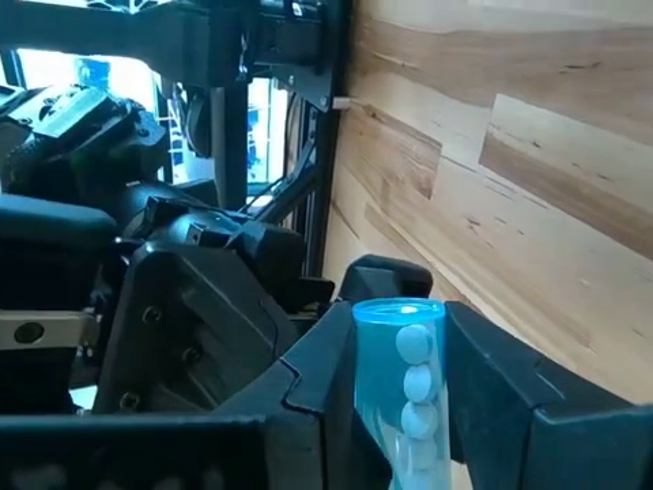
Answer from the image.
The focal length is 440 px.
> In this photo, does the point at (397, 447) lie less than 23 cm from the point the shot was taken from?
yes
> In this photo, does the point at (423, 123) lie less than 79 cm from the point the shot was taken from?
yes
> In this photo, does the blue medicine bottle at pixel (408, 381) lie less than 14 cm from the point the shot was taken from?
yes
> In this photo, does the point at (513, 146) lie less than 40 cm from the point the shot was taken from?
yes
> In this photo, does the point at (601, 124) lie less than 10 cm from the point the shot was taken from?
no
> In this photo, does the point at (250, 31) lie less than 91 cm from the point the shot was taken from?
yes
